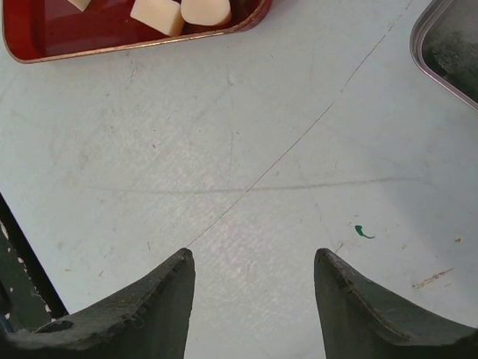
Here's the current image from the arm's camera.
- fingertip-to-tray at pixel (50, 31) distance: 29.4cm
